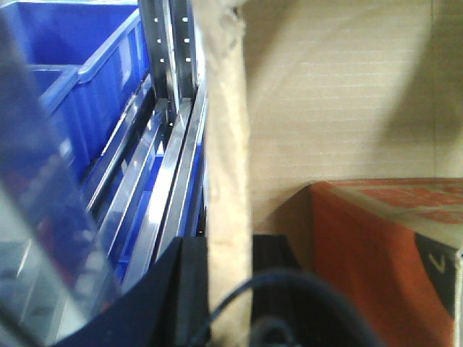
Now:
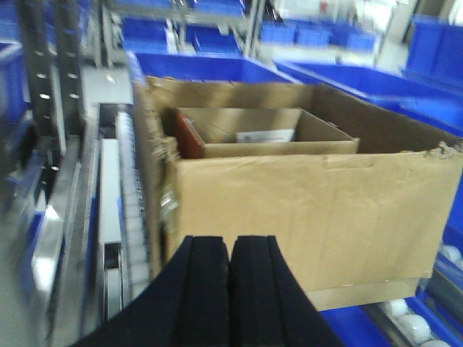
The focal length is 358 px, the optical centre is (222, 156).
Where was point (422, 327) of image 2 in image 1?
out of view
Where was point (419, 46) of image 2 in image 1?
out of view
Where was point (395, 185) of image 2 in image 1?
out of view
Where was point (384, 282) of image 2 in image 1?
out of view
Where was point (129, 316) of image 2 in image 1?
on the gripper
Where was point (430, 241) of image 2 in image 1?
out of view
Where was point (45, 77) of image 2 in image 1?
[162, 52]
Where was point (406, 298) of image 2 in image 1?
out of view
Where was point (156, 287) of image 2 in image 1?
on the gripper
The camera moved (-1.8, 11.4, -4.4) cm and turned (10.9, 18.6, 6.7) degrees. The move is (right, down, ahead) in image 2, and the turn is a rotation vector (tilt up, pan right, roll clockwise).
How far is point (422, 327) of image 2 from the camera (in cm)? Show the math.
Match in image 1: out of view, so can't triangulate
Depth ≈ 41.0 cm
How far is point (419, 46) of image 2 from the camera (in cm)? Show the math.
Match in image 1: out of view, so can't triangulate
Depth ≈ 109.8 cm
